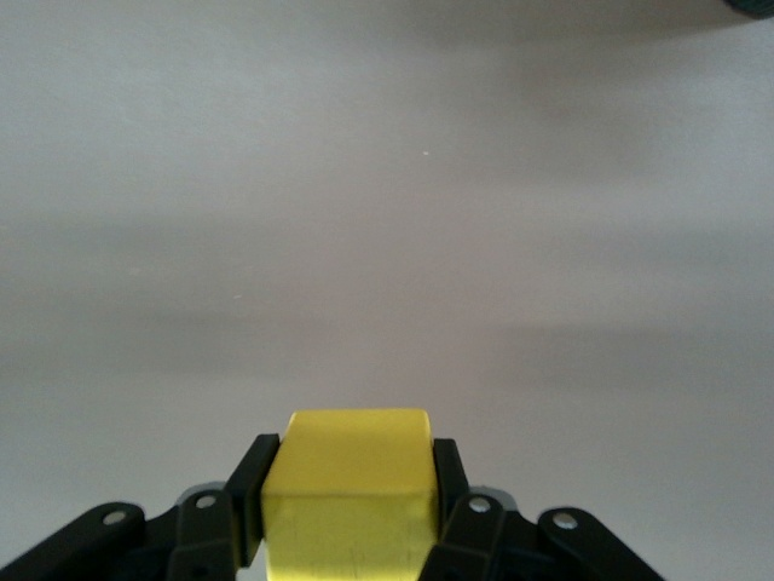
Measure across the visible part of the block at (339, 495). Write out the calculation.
True span: about 4.7 cm
Endpoints: (261, 495), (438, 495)
Span in the image = 438 - 261 = 177 px
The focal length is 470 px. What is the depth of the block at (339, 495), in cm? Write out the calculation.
Depth = focal length * true span / span in the image = 470 * 4.7 / 177 = 12.5 cm
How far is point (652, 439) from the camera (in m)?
0.430
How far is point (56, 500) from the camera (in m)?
0.527
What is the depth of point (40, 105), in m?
0.392
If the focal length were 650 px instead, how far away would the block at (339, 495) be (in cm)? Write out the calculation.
Depth = focal length * true span / span in the image = 650 * 4.7 / 177 = 17.3 cm
